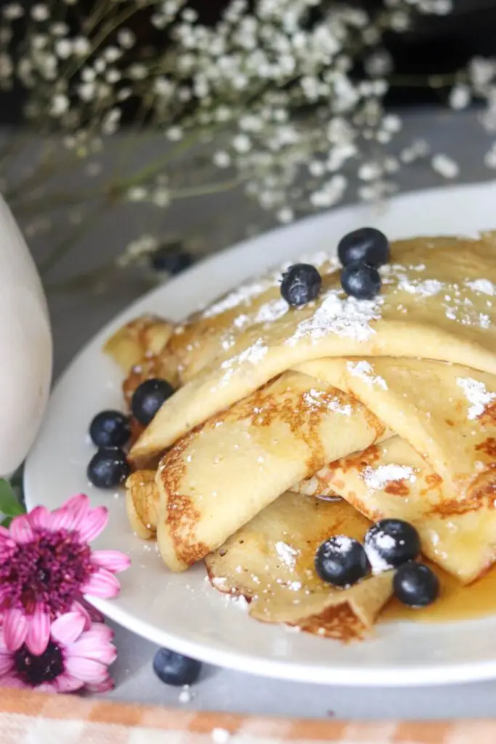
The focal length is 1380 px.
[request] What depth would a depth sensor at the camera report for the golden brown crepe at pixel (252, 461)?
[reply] Roughly 381 millimetres.
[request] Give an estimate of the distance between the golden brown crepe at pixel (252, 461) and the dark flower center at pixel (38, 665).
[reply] 80 millimetres or so.
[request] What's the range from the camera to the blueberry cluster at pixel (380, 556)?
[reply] 363 millimetres.
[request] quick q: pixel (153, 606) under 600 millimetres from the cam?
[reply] yes
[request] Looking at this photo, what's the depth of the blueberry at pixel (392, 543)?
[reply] 362 millimetres, roughly.
